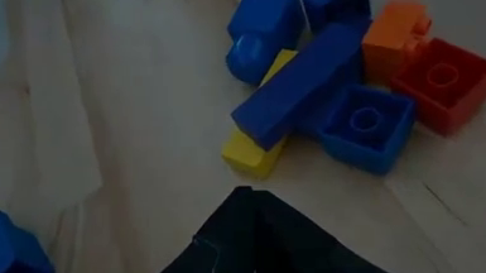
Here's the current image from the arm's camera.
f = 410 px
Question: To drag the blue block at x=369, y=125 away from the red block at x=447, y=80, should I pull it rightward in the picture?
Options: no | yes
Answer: no

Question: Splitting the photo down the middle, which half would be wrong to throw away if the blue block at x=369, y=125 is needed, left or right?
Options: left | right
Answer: right

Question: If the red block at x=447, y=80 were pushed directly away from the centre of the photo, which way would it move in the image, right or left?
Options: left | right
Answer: right

